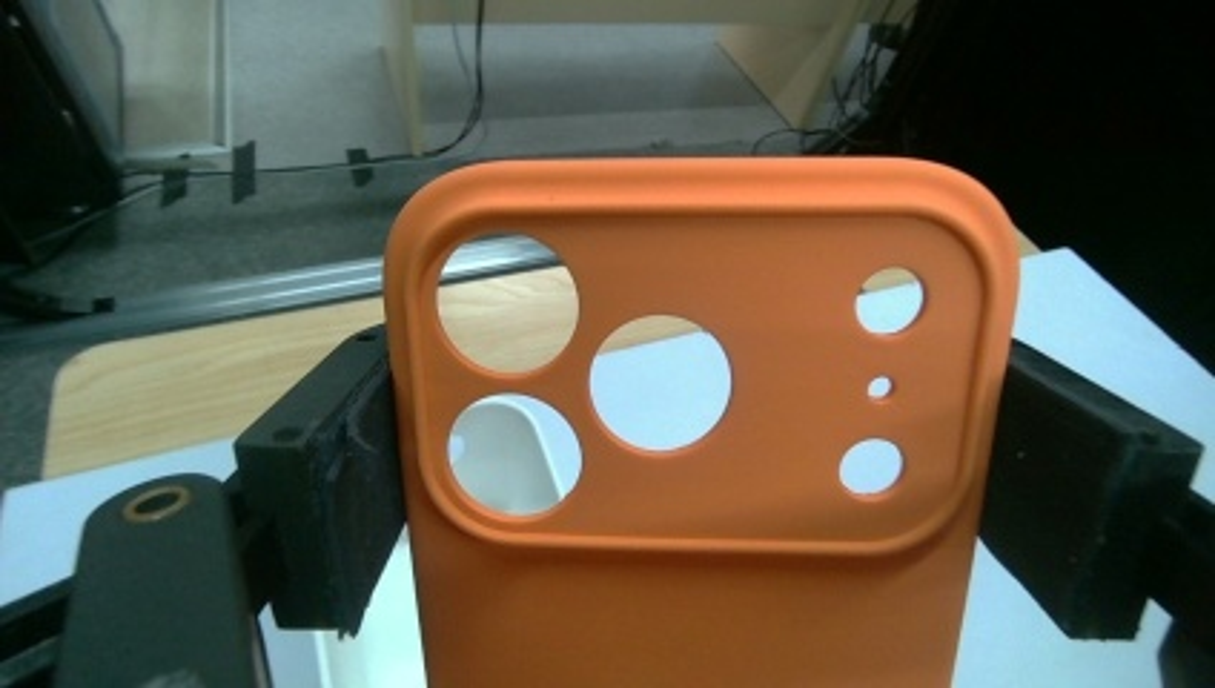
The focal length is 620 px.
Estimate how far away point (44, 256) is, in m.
1.179
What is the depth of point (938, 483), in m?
0.080
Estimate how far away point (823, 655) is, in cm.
8.7
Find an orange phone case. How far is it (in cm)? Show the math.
Position in the image: (712, 571)
Edge pixels: (399, 422), (992, 422)
Size in pixels = 992 - 399 = 593 px
Physical size ≈ 7.7 cm
Distance = focal length * physical size / size in pixels = 620 * 7.7 / 593 = 8.1 cm
